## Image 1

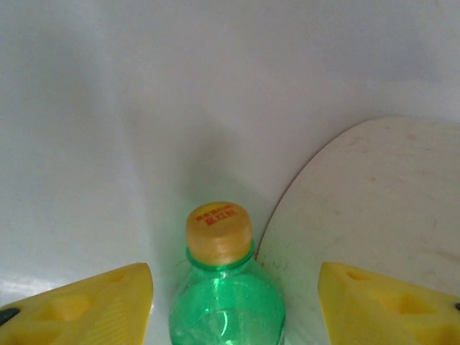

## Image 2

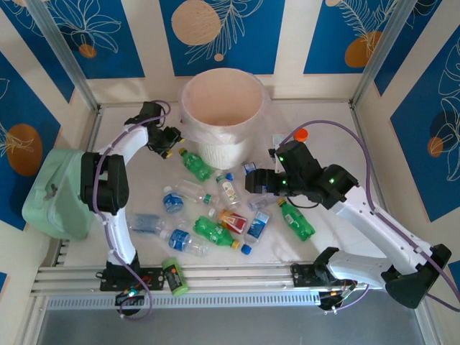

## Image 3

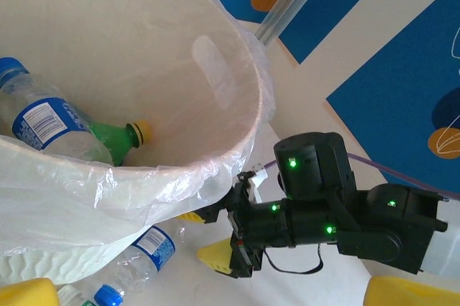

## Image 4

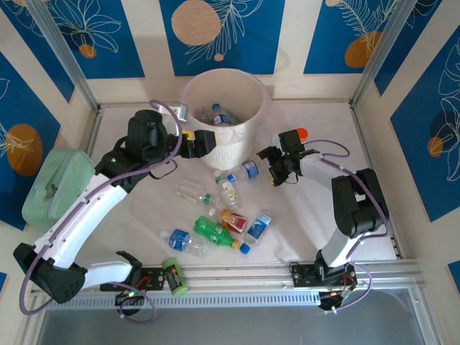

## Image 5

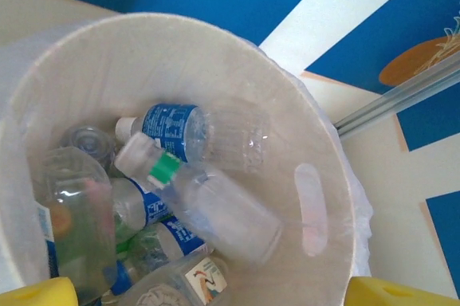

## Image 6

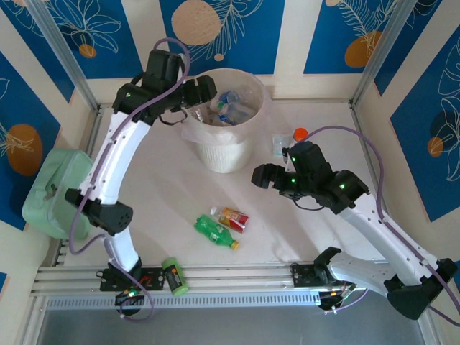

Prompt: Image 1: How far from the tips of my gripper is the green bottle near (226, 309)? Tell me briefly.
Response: 4cm in a straight line.

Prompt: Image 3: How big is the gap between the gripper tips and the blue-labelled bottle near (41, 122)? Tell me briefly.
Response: Approximately 25cm.

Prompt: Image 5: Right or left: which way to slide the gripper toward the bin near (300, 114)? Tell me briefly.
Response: Looks like right.

